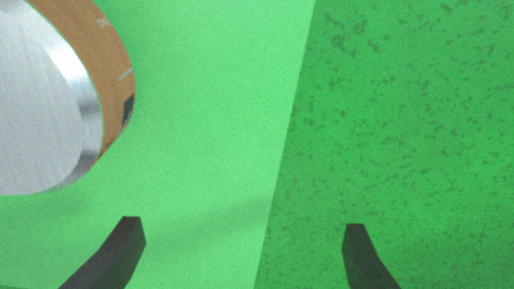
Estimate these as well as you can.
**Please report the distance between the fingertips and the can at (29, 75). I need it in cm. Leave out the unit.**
9.2

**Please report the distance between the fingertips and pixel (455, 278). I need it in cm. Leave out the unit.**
14.2

